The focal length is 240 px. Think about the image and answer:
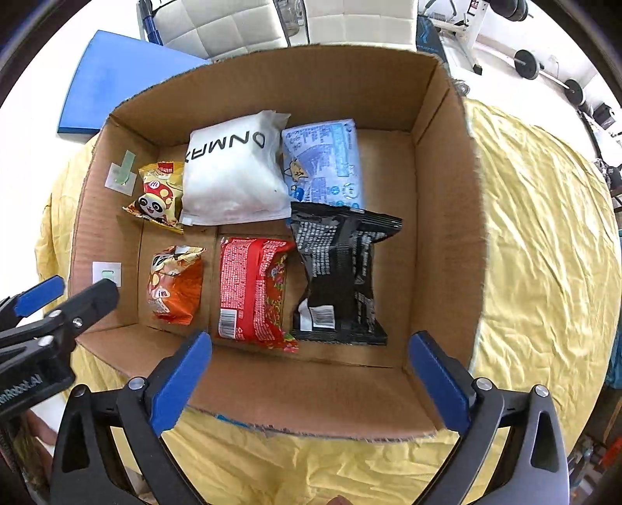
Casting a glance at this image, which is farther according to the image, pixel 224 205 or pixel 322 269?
pixel 224 205

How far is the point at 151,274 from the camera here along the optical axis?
19.2 centimetres

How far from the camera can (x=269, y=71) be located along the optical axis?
5.79 inches

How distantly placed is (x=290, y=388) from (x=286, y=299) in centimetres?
8.5

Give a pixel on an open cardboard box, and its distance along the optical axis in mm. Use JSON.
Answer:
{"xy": [447, 194], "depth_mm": 142}

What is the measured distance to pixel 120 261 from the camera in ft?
0.735

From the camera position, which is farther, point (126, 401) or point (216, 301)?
point (216, 301)

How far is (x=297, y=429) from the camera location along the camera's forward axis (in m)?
0.110

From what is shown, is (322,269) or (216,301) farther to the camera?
(216,301)

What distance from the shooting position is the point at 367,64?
0.431 feet

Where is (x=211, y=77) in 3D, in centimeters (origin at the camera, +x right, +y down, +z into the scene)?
(-8.4, -16.2, 14.8)

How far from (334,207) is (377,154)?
0.090 meters

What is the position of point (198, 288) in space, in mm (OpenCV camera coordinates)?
(-113, 25, 227)

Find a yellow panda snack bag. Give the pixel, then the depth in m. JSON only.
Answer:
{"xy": [161, 194], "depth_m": 0.200}

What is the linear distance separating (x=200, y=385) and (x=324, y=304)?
0.115 metres

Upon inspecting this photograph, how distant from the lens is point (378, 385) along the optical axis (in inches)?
6.62

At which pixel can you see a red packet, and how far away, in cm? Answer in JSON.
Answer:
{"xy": [253, 288], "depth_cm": 19.5}

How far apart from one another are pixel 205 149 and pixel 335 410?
22.9cm

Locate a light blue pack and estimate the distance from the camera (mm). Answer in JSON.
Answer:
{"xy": [327, 163], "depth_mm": 176}

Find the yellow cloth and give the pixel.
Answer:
(544, 233)

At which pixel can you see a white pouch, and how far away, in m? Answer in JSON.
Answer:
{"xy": [233, 175], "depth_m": 0.178}

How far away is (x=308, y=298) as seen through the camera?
186 millimetres

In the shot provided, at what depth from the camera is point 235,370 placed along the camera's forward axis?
0.596 ft
